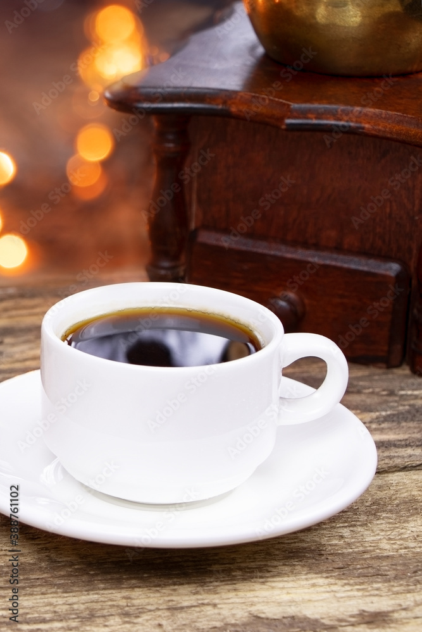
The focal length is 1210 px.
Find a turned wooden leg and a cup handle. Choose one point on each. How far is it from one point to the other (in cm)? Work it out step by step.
Turned wooden leg: at (168, 200), depth ≈ 56.1 cm
Cup handle: at (327, 387), depth ≈ 41.3 cm
Gap across the image ≈ 9.8 cm
Depth gap = 56.1 - 41.3 = 14.8 cm
Straight-line distance = √(gap across the image² + depth gap²) = √(9.8² + 14.8²) = 17.8 cm
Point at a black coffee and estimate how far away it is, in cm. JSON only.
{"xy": [162, 337], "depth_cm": 41.2}
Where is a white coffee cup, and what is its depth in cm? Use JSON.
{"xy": [173, 401], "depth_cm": 37.4}
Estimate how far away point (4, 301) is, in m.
0.589
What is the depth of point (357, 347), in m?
0.545
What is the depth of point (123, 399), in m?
0.375
